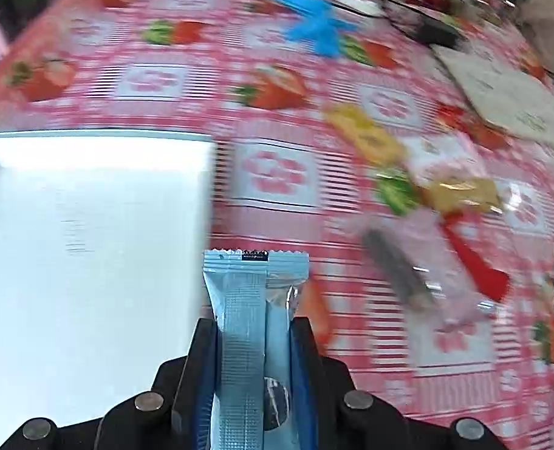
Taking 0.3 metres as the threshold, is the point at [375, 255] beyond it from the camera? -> No
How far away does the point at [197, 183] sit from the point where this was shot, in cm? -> 27.0 centimetres
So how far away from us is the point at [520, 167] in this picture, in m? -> 0.360 metres
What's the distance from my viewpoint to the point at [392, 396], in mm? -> 204 millimetres
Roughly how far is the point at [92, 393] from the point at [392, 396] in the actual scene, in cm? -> 17.7 centimetres
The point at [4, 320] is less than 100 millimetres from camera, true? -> No
